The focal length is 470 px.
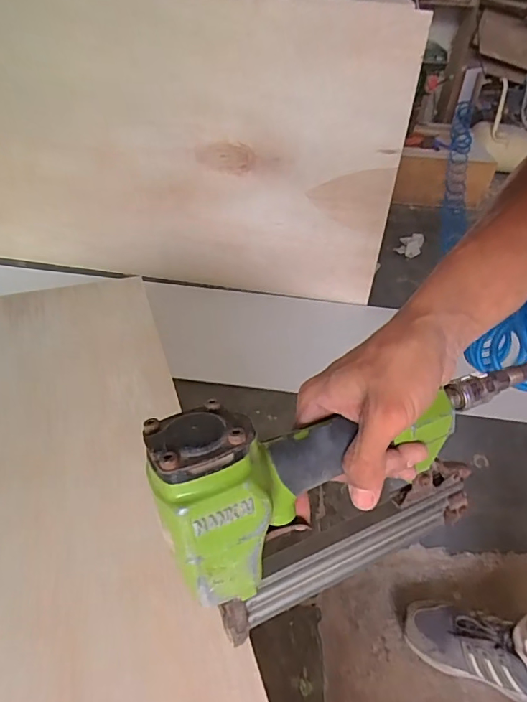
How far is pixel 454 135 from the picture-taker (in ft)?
6.69

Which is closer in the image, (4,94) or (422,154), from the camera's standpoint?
(4,94)

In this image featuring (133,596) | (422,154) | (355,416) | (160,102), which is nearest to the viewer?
(355,416)

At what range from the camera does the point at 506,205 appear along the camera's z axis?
1.065ft

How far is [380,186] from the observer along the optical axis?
4.452 feet

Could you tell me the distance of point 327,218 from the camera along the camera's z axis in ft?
4.72

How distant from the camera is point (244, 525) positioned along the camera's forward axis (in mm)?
252

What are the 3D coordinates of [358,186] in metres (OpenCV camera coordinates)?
(0.274, -0.475, 1.365)

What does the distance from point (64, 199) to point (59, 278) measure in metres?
0.27

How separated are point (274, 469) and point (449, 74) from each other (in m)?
2.33

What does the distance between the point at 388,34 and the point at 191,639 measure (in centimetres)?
130.0

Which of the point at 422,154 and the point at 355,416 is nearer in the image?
the point at 355,416

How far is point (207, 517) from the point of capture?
0.786ft

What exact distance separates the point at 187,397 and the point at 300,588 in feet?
2.97

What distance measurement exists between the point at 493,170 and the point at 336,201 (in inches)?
40.31

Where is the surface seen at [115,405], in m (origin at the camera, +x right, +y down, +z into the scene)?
(-0.144, 0.054, 0.462)

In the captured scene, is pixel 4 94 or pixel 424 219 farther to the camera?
pixel 424 219

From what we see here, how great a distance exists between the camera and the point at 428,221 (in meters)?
2.08

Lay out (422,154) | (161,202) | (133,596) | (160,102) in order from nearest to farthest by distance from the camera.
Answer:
(133,596) → (160,102) → (161,202) → (422,154)

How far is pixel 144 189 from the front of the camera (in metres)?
1.46

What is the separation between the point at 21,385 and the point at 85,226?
119.5cm

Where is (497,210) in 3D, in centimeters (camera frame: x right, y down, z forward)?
(16.0, -9.6, 32.5)

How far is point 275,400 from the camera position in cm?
124.8
